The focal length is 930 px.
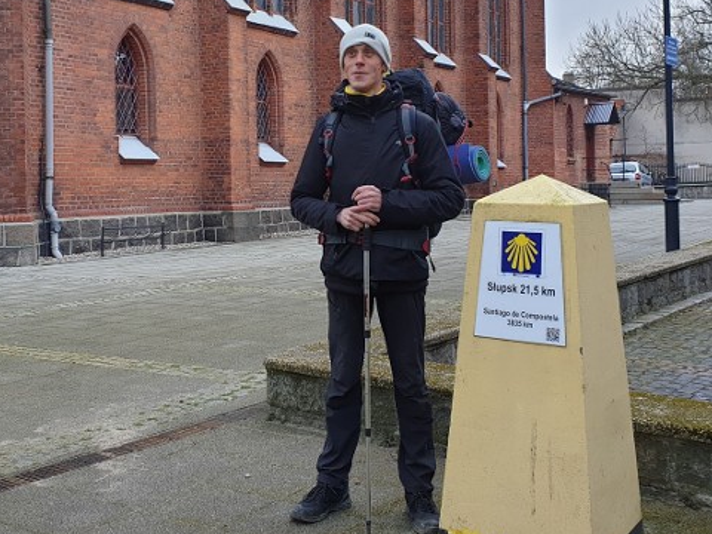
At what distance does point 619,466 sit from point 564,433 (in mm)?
369

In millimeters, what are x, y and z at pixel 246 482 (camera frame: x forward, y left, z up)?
(4348, 508, -993)

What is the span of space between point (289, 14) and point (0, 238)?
36.5 feet

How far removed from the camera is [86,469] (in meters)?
4.52

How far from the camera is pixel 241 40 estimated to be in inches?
800

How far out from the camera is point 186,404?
19.1 ft

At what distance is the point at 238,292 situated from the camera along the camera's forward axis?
11.4m

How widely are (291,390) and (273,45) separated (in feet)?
60.7

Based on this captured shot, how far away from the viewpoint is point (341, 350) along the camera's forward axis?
3958 millimetres

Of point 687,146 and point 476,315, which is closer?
point 476,315

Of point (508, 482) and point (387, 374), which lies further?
point (387, 374)

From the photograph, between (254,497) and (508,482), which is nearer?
(508,482)

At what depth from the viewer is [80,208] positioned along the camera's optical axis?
16.9 m

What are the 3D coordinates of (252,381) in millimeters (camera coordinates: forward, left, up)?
(6399, 712, -784)

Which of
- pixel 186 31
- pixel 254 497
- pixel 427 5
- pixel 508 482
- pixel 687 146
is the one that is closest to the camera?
pixel 508 482

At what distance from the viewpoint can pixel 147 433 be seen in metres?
5.17

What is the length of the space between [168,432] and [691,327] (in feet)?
18.8

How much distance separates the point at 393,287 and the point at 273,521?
1.08 meters

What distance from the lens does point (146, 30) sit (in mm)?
18538

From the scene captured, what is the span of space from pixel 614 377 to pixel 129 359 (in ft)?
15.2

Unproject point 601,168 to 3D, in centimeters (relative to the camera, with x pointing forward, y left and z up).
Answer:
(4447, -1154, 470)

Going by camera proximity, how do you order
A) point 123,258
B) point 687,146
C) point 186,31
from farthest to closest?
point 687,146 → point 186,31 → point 123,258

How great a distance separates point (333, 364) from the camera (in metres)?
3.99
